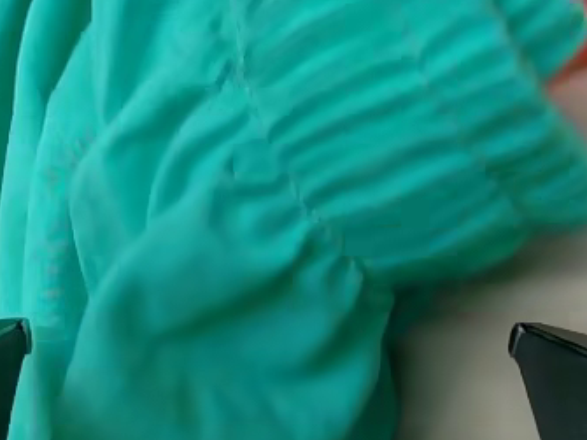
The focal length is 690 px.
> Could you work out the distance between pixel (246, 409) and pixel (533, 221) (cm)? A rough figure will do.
Around 4 cm.
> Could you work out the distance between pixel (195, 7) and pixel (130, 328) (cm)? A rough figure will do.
Around 5 cm.
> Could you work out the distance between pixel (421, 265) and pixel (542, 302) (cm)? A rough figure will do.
Around 2 cm.
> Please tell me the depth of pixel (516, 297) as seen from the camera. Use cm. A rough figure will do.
Close to 9 cm.
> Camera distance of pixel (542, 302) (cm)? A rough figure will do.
I'd estimate 9 cm.
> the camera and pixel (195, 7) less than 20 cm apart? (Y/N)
Y.
